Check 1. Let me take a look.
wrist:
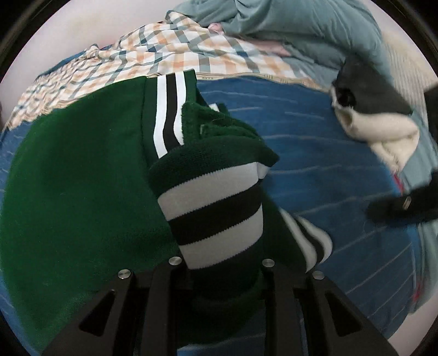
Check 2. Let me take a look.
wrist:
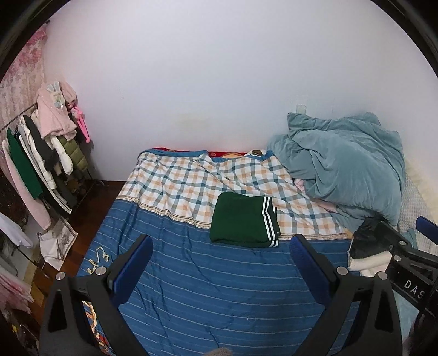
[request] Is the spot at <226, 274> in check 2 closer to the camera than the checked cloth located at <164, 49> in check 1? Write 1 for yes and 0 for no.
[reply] 0
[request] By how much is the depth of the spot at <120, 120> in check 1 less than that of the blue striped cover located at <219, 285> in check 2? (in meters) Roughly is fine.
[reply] 0.39
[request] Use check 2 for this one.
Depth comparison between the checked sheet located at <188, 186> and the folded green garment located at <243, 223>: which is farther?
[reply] checked sheet
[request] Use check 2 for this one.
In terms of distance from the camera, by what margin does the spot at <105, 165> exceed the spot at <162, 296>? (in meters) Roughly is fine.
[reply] 0.93
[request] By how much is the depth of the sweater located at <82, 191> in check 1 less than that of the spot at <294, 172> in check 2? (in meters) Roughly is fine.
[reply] 0.76
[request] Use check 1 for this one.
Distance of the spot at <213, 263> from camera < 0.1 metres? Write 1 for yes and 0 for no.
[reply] 1
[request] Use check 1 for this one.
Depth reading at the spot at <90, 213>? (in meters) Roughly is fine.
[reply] 0.15
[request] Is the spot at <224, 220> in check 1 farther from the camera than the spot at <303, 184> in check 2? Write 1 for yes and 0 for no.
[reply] 0
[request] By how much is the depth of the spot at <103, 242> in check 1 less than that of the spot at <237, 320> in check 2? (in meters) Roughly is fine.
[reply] 0.32
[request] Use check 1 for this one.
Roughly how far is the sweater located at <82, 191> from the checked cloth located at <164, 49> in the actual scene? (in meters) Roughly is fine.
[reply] 0.45
